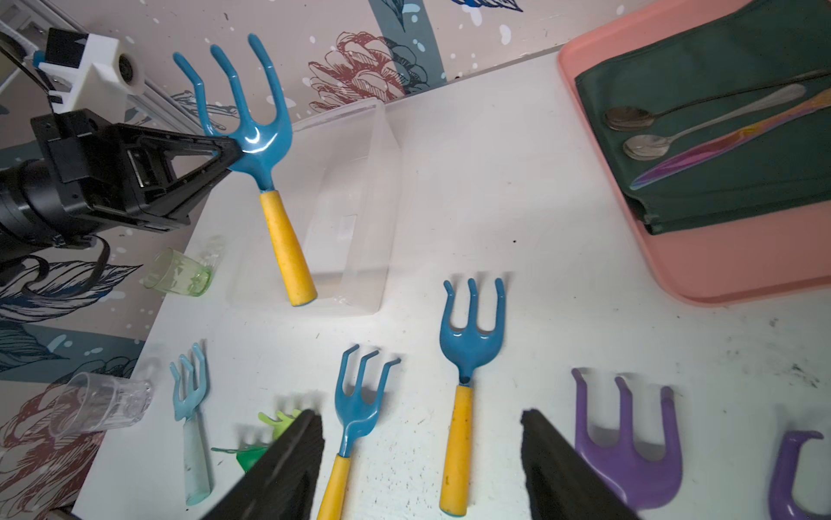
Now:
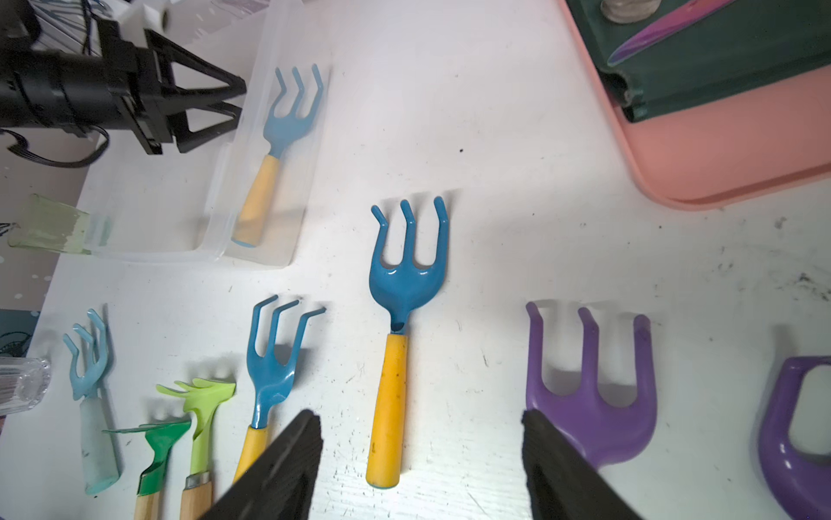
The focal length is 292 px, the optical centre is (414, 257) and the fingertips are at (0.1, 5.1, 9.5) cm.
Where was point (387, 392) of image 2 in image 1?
[457, 434]
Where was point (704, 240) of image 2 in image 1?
[714, 331]
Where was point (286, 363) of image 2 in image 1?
[371, 404]
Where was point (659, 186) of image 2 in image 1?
[676, 285]
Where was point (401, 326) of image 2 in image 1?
[468, 380]
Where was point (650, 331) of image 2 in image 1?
[674, 400]
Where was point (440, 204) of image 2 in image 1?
[499, 283]
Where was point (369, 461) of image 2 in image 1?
[443, 491]
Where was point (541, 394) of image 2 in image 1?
[587, 445]
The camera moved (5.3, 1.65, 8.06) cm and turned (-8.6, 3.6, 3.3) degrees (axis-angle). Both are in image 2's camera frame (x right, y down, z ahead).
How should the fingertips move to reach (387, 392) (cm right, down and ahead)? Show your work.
Same point in image 1: (457, 434)
Lens distortion: small
Without the rotation = (457, 434) rotated by (8.6, -3.6, -3.3) degrees = (444, 376)
Parallax in x = 444 - 387 = 57 px
Pixels from centre = 444 - 414 = 30 px
Depth = (focal length * move right - pixels from centre * move ahead) / parallax = (292 * 5.3 - 30 * 8.06) / 57 = (1547.6 - 241.8) / 57 = 1305.8 / 57 = 22.9 cm
Right of the camera ≈ -2.2 cm
Down from the camera ≈ 9.9 cm
From the fingertips = (right, down, depth) - fingertips = (-2.2, 9.9, 22.9) - (0.1, 5.1, 9.5) = (-2.3, 4.8, 13.4) cm
Is that point where the fingertips would close? no
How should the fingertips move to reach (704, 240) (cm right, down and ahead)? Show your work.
Same point in image 1: (714, 331)
Lens distortion: small
Without the rotation = (714, 331) rotated by (8.6, -3.6, -3.3) degrees = (675, 267)
Parallax in x = 675 - 704 = -29 px
Pixels from centre = 675 - 414 = 261 px
Depth = (focal length * move right - pixels from centre * move ahead) / parallax = (292 * 5.3 - 261 * 8.06) / (-29) = (1547.6 - 2103.66) / (-29) = -556.06 / (-29) = 19.2 cm
Right of the camera ≈ 19.2 cm
Down from the camera ≈ -1.0 cm
From the fingertips = (right, down, depth) - fingertips = (19.2, -1.0, 19.2) - (0.1, 5.1, 9.5) = (19.1, -6.1, 9.7) cm
Is that point where the fingertips would close? no
